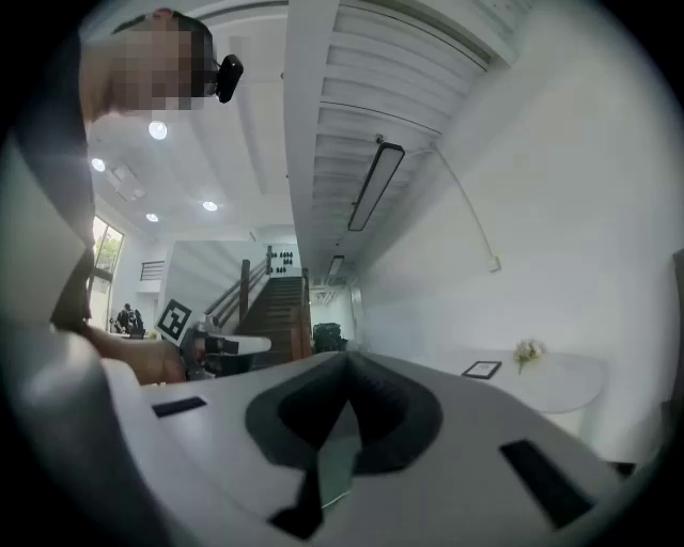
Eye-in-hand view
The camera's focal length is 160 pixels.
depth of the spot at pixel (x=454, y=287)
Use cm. Roughly 123.5cm
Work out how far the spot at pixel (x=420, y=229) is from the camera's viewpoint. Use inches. Roughly 65.2in
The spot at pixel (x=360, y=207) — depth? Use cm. Roughly 166.2cm
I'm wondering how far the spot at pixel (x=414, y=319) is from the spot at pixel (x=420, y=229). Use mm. Roughly 1064mm
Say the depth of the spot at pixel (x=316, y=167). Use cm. Roughly 148.9cm
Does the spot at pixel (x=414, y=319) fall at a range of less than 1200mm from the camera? No
